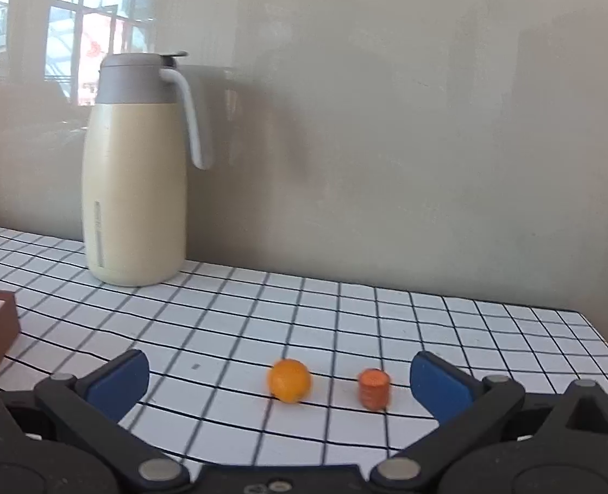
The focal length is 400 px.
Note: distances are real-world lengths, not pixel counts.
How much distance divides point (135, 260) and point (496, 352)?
1.393 ft

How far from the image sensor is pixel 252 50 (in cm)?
48.2

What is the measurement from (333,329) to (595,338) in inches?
14.73

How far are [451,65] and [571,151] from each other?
210mm

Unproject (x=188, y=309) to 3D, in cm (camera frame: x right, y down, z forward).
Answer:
(-12.5, 6.8, 42.5)

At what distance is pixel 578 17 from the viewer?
403 mm

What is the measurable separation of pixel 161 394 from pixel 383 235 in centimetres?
35.4

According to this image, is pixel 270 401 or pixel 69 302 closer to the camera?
pixel 270 401

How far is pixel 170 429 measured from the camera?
0.263 meters

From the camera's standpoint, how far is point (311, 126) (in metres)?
0.506

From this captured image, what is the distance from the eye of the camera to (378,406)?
0.307 meters

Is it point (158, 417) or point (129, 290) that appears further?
point (129, 290)

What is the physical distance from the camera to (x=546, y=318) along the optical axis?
48.6cm

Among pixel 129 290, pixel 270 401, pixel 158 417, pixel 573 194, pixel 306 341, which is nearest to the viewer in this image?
pixel 158 417

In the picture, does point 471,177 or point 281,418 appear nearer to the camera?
point 281,418

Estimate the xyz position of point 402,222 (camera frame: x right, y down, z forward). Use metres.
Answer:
(0.132, -0.033, 0.530)

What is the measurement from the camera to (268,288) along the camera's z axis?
1.620 ft

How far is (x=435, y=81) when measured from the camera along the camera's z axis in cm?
46.8

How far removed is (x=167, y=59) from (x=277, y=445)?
398mm

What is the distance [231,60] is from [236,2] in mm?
82

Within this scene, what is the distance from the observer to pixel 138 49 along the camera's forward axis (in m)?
0.493

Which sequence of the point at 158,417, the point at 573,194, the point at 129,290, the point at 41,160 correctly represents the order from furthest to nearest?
the point at 41,160 → the point at 573,194 → the point at 129,290 → the point at 158,417

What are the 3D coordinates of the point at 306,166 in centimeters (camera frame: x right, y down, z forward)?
(0.3, -10.5, 52.2)
